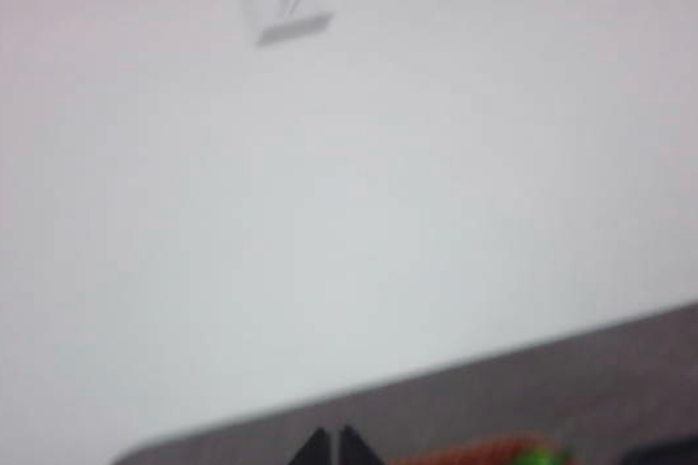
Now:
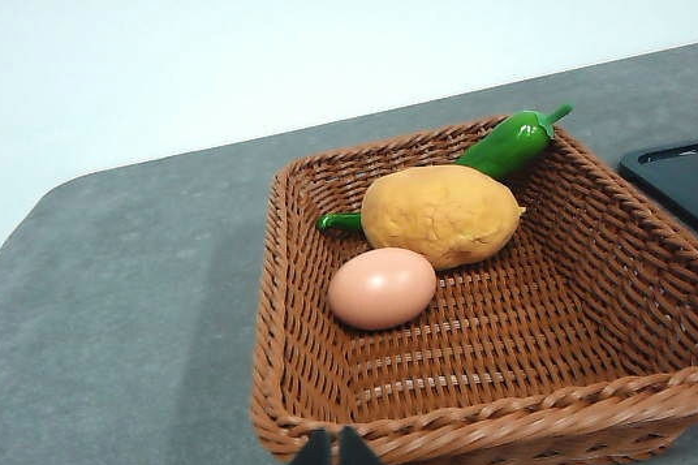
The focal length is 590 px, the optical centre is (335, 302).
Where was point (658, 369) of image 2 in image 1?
out of view
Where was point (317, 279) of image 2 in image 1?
out of view
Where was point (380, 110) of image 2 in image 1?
[402, 376]
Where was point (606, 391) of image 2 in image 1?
out of view
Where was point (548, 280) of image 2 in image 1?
out of view
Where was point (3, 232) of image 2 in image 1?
out of view
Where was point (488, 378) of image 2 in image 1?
out of view
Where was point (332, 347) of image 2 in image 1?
out of view
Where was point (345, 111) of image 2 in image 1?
[371, 379]
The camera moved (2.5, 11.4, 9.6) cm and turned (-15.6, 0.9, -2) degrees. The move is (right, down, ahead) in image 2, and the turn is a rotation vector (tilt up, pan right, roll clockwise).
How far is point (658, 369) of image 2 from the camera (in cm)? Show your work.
Same point in image 1: out of view, so can't triangulate
Depth by eye: about 25.5 cm
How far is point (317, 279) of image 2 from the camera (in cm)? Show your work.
Same point in image 1: out of view, so can't triangulate
Depth by eye: about 34.0 cm
